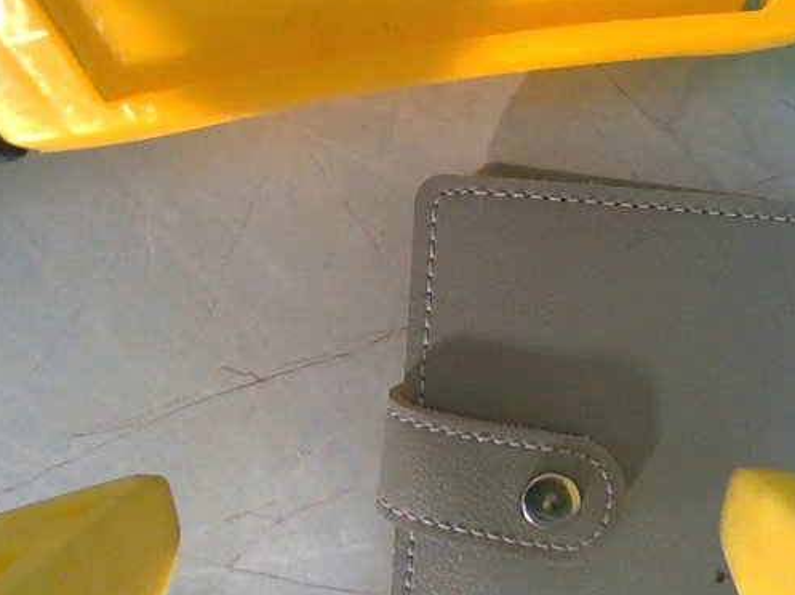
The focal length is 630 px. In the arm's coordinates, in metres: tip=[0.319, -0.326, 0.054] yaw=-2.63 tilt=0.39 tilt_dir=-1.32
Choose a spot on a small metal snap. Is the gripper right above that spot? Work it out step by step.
Small metal snap: at (552, 498)
Going straight down, the gripper lands at: (439, 473)
Error right in the picture ≈ 0.019 m
Error up in the picture ≈ -0.004 m
Picture right, in the arm's axes = (cos(yaw), sin(yaw)) = (cos(-2.63), sin(-2.63)) = (-0.872, -0.490)
Picture up, in the arm's axes = (-sin(yaw), cos(yaw)) = (0.490, -0.872)
Move = error right · picture right + error up · picture up = 0.019 · (-0.872, -0.490) + (-0.004) · (0.490, -0.872) = (-0.019, -0.006) m
Target = tip + move = (0.319, -0.326) + (-0.019, -0.006) = (0.300, -0.332) m
Length of the move = √((-0.019)² + (-0.006)²) = 0.01992 m
Lined up (within 0.02 m)? 0.01992 < 0.02, so yes
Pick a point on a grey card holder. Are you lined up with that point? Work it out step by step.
Grey card holder: at (619, 344)
Going straight down, the gripper lands at: (439, 473)
Error right in the picture ≈ 0.031 m
Error up in the picture ≈ 0.022 m
Picture right, in the arm's axes = (cos(yaw), sin(yaw)) = (cos(-2.63), sin(-2.63)) = (-0.872, -0.490)
Picture up, in the arm's axes = (-sin(yaw), cos(yaw)) = (0.490, -0.872)
Move = error right · picture right + error up · picture up = 0.031 · (-0.872, -0.490) + 0.022 · (0.490, -0.872) = (-0.016, -0.034) m
Target = tip + move = (0.319, -0.326) + (-0.016, -0.034) = (0.303, -0.360) m
Length of the move = √((-0.016)² + (-0.034)²) = 0.038 m
Lined up (within 0.02 m)? 0.038 ≥ 0.02, so no
